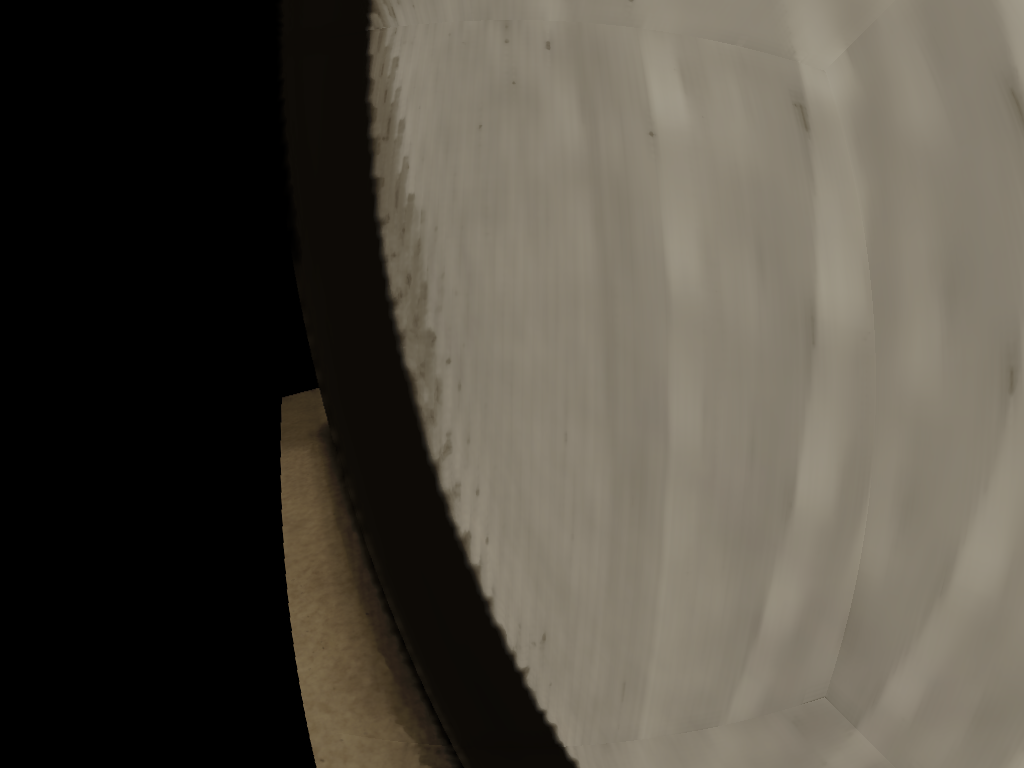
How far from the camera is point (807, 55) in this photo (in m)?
0.07

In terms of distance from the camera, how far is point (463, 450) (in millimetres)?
392

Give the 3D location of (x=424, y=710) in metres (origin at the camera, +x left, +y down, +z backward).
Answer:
(0.260, 0.971, -1.125)

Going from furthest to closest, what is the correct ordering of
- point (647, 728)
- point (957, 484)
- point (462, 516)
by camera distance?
point (462, 516) > point (647, 728) > point (957, 484)

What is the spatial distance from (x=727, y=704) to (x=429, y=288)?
34.2 cm

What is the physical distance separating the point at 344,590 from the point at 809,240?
1946 mm

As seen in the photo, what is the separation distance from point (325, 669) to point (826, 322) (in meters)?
1.69

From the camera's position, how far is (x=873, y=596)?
0.09m

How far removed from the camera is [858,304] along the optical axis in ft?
0.27

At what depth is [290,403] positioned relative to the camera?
4.02 metres

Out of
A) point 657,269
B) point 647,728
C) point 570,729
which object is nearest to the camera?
point 657,269

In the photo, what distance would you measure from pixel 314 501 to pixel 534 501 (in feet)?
7.91

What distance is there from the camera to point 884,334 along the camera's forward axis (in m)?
0.08

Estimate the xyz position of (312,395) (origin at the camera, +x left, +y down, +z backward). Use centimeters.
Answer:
(191.6, 11.0, -417.1)

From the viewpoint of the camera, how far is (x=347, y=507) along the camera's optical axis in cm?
226.6

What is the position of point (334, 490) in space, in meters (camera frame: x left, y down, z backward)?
(1.004, 0.602, -2.443)

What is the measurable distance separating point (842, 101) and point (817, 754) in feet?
0.65

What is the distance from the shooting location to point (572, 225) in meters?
0.17

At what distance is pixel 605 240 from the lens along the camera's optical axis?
15.7 cm

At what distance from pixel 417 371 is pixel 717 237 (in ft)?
1.30

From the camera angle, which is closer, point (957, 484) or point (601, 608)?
point (957, 484)

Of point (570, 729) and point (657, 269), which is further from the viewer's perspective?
point (570, 729)

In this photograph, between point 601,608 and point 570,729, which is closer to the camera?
point 601,608
